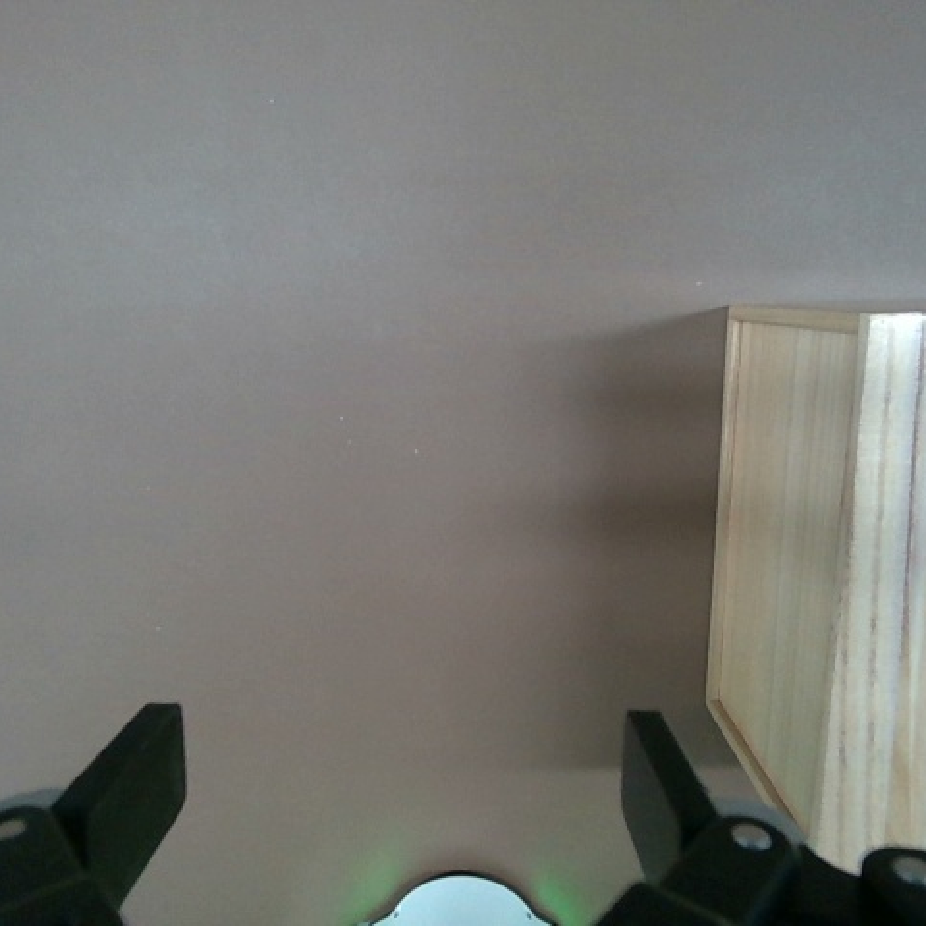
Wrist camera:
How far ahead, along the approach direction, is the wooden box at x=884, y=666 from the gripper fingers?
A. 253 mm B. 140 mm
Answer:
A
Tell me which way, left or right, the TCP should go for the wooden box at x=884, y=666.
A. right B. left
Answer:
A
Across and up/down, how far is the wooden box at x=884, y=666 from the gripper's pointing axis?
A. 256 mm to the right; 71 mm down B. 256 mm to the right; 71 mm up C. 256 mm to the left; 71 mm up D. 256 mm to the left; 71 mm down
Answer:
A
